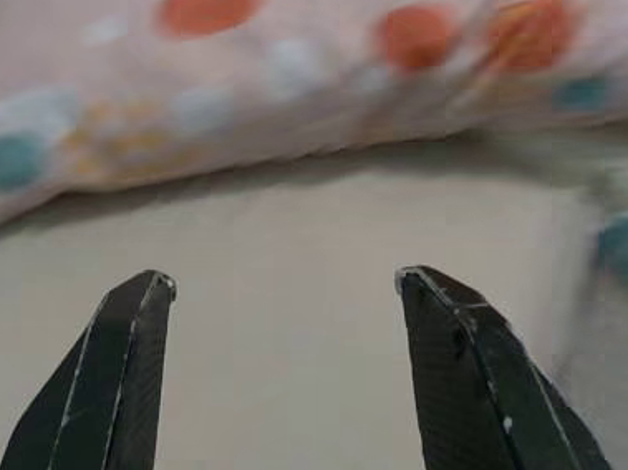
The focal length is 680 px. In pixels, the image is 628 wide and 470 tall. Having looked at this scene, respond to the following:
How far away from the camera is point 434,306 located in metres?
0.099

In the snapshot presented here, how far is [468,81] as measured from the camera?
520 millimetres

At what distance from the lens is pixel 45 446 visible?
0.069m

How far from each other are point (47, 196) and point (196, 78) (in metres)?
0.146

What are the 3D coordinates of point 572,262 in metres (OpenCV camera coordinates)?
(0.206, 0.022, 0.567)

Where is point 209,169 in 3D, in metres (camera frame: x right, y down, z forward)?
(-0.085, -0.053, 0.534)

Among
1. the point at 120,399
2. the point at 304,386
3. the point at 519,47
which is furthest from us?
the point at 519,47

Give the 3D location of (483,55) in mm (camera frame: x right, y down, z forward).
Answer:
(124, -133, 511)

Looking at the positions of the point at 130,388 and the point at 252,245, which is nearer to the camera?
the point at 130,388

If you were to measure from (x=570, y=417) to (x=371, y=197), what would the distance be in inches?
18.96

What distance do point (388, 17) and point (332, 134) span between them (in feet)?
0.319

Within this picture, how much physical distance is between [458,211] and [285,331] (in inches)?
7.17

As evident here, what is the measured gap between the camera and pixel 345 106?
51.5 cm

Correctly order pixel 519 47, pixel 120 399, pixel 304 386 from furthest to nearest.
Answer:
pixel 519 47 → pixel 304 386 → pixel 120 399

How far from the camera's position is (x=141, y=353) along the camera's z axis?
8.6 cm

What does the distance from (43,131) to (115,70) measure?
70 mm

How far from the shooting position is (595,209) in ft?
1.981

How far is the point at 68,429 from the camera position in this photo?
0.071 meters

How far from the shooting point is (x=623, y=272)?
63.6cm

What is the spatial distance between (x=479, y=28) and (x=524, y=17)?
0.033 meters

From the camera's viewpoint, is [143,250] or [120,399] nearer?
[120,399]

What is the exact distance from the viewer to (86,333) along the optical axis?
0.084 metres

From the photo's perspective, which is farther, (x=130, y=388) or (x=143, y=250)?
(x=143, y=250)
